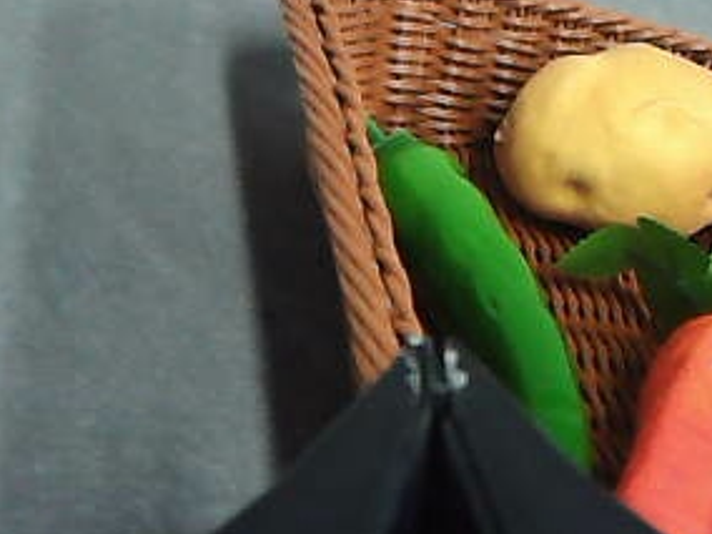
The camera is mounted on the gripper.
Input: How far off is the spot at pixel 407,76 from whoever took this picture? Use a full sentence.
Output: Along the camera's viewing axis, the spot at pixel 407,76 is 388 mm out.
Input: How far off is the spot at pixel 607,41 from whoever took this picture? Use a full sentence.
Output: Along the camera's viewing axis, the spot at pixel 607,41 is 400 mm out.
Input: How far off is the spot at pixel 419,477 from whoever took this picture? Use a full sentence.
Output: Along the camera's viewing axis, the spot at pixel 419,477 is 110 mm out.
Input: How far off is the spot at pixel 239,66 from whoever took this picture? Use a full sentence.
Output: Along the camera's viewing axis, the spot at pixel 239,66 is 406 mm out.
